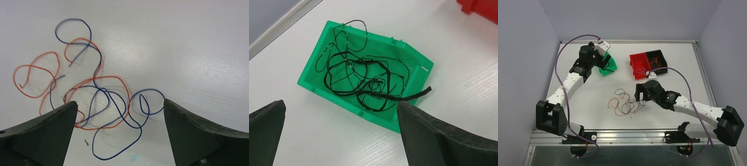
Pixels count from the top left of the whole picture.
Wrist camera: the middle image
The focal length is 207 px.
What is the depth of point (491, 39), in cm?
31.7
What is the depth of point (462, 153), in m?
0.067
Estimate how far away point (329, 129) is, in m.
0.385
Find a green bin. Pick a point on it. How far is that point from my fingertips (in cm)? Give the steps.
Where the fingertips would meet: pixel (340, 104), depth ≈ 14.9 cm
Green bin: pixel (412, 66), depth ≈ 33.2 cm
Ahead = object depth − fingertip depth = 33.2 − 14.9 = 18.3 cm
Right of the fingertips ≈ 10.9 cm
Down from the fingertips ≈ -4.1 cm
Straight-line distance = √(ahead² + right² + down²) = √(18.3² + 10.9² + (-4.1)²) = 21.7 cm
